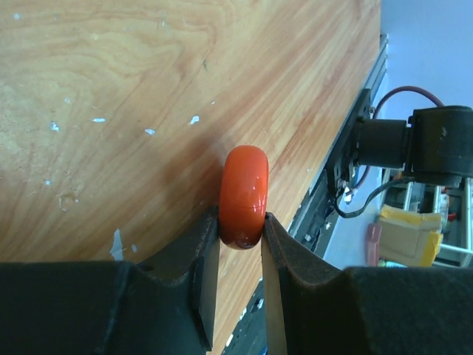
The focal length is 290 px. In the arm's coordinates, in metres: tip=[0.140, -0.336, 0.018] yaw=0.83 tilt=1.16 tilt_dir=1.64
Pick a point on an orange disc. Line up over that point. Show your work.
Orange disc: at (244, 190)
Going straight down, the gripper lands at: (219, 212)
Offset right in the image ≈ -0.025 m (as if seen from straight overhead; perspective puts the point's pixel right of the landing spot)
Offset up in the image ≈ 0.019 m
Image right, in the arm's axes = (cos(yaw), sin(yaw)) = (cos(0.83), sin(0.83)) = (0.675, 0.738)
Image up, in the arm's axes = (-sin(yaw), cos(yaw)) = (-0.738, 0.675)
Move = offset right · image right + offset up · image up = -0.025 · (0.675, 0.738) + 0.019 · (-0.738, 0.675) = (-0.031, -0.006) m
Goal = tip + move = (0.140, -0.336) + (-0.031, -0.006) = (0.109, -0.342) m
Distance to move = √((-0.031)² + (-0.006)²) = 0.032 m
Lined up to begin with (within 0.02 m)? 0.032 ≥ 0.02, so no
